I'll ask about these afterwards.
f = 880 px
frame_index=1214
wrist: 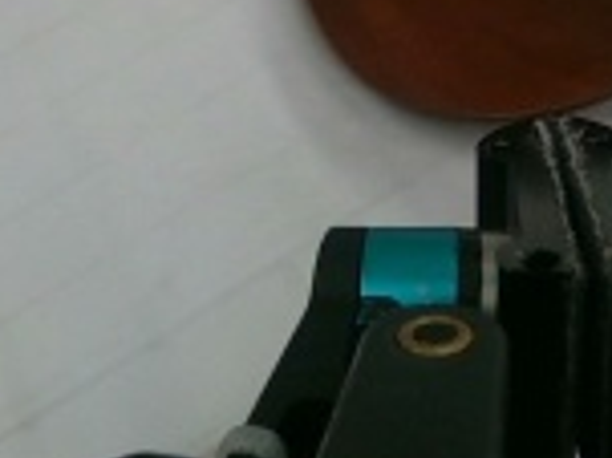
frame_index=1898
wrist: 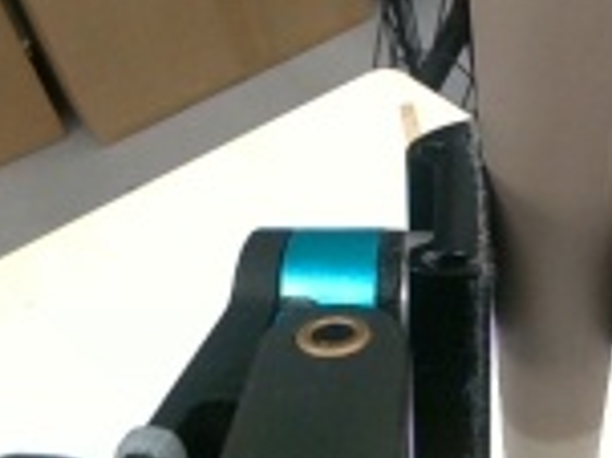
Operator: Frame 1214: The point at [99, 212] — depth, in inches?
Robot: 6.6
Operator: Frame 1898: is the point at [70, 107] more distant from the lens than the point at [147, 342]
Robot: Yep.
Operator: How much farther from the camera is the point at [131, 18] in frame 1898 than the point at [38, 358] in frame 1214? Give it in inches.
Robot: 69.4
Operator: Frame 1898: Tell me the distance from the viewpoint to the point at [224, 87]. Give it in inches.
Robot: 82.6
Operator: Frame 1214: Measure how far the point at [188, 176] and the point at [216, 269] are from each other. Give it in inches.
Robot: 0.8
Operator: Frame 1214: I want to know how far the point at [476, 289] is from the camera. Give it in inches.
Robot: 2.9
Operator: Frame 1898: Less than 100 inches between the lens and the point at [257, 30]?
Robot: Yep.
